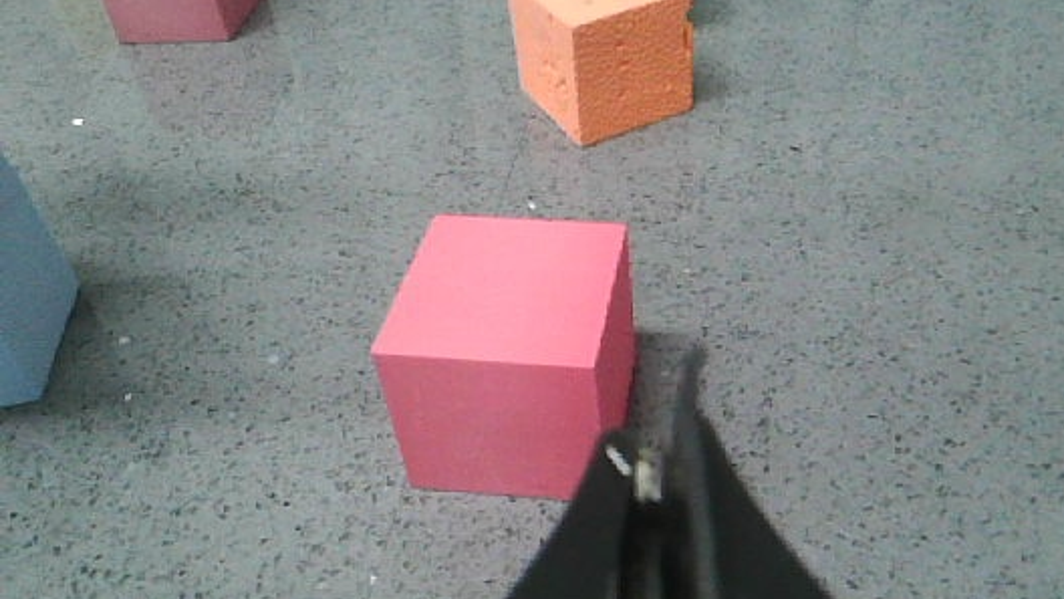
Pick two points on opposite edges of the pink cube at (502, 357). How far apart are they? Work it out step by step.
True span ~ 8.3 cm
Endpoints: (496, 492), (509, 218)
Span in pixels = sqrt((509 - 496)**2 + (492 - 218)**2) = 274 px
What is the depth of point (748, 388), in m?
0.33
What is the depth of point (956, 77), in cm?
47.9
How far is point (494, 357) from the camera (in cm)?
26.4
